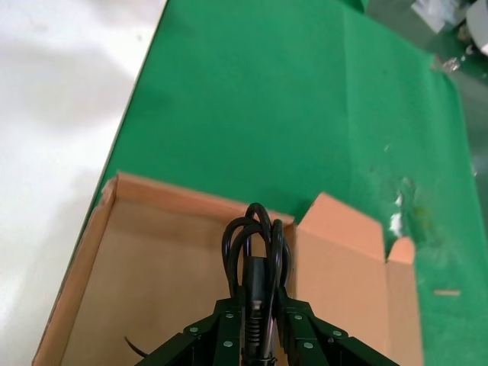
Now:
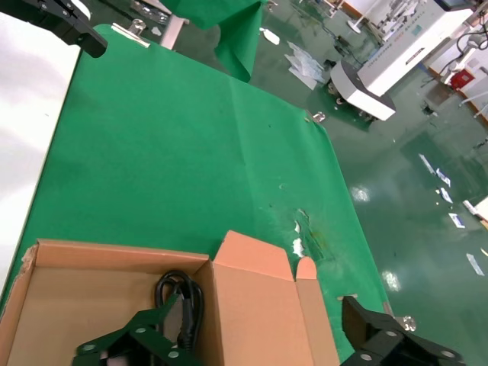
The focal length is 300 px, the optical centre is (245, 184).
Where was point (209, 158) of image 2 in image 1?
[307, 104]
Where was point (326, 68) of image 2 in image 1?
[462, 5]
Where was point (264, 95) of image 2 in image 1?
[384, 32]
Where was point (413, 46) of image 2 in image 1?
out of view
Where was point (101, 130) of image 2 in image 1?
[193, 60]
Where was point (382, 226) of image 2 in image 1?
out of view
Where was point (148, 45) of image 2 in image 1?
out of view
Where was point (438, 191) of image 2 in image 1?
out of view
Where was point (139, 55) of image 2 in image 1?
out of view
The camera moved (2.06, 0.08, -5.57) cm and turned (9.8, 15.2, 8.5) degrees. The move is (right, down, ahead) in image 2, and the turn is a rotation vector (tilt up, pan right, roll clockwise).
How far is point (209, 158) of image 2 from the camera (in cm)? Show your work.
In image 1: (307, 104)
Lens distortion: small
Corrected for the turn = (307, 104) rotated by (-9.8, -15.2, -8.5) degrees = (218, 156)
Disparity in x = 218 - 209 = 9 px, too small to triangulate
Depth ≈ 51.6 cm
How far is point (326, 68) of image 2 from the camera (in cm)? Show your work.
In image 1: (462, 5)
Lens distortion: small
Corrected for the turn = (462, 5) rotated by (-9.8, -15.2, -8.5) degrees = (328, 67)
Disparity in x = 328 - 326 = 2 px, too small to triangulate
Depth ≈ 334.8 cm
